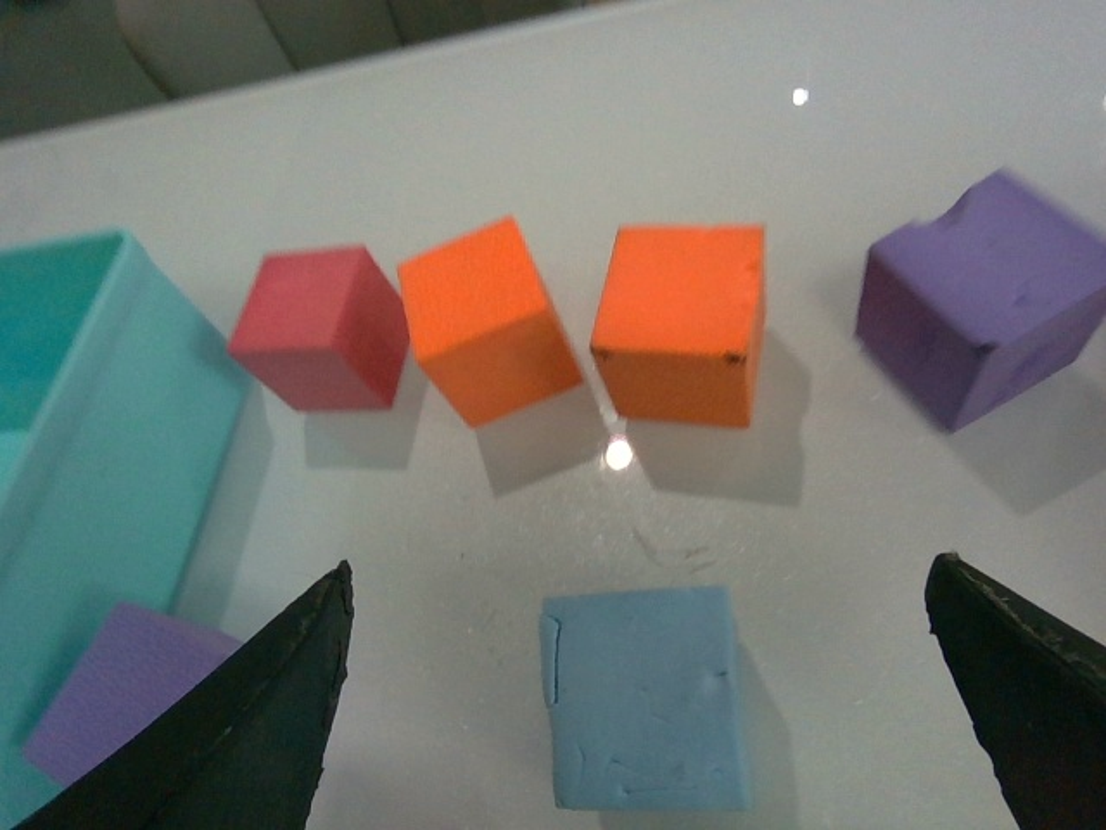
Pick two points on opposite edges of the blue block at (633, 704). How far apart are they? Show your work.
Real span: about 5.5 cm
Edge pixels: (549, 711), (737, 696)
Apparent span = sqrt((737 - 549)^2 + (711 - 696)^2) = 189 px
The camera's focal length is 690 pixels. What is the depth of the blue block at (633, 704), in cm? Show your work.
Depth = focal length * real span / apparent span = 690 * 5.5 / 189 = 20.1 cm
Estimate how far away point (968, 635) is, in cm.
9.0
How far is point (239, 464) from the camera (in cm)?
37.9
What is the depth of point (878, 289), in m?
0.265
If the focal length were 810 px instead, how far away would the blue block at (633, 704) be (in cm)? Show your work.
Depth = focal length * real span / apparent span = 810 * 5.5 / 189 = 23.6 cm
